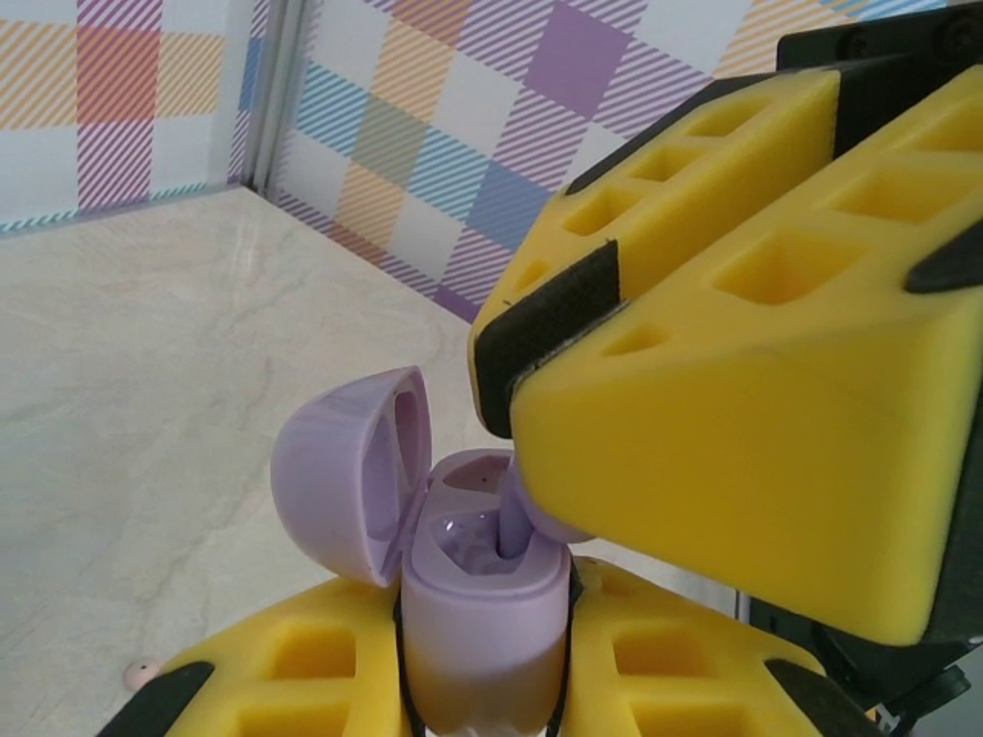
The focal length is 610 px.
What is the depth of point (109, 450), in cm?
40.2
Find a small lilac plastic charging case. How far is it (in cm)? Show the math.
Position in the image: (363, 507)
Endpoints: (328, 394), (554, 706)
Apparent size = √((554 - 328)² + (706 - 394)²) = 385 px
Real size ≈ 4.9 cm
Distance from the camera = focal length × real size / apparent size = 610 × 4.9 / 385 = 7.8 cm
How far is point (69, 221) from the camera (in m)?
0.59
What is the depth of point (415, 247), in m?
0.80
